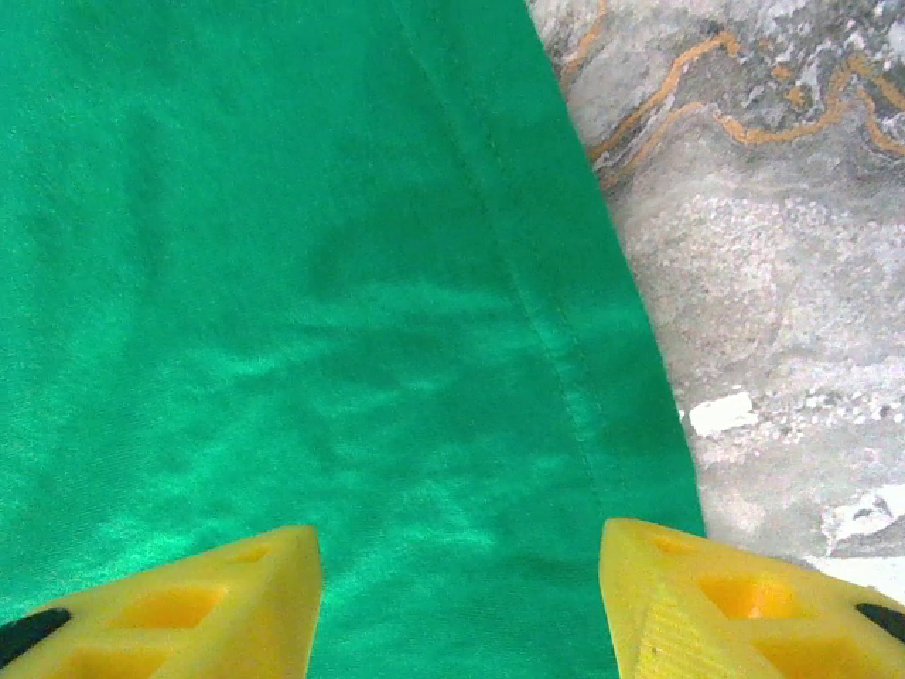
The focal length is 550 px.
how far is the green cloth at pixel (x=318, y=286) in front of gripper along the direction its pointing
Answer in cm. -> 3.4 centimetres.
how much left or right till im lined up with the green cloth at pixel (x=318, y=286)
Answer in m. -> Left 0.028 metres.
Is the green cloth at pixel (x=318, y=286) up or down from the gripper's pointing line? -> Up.
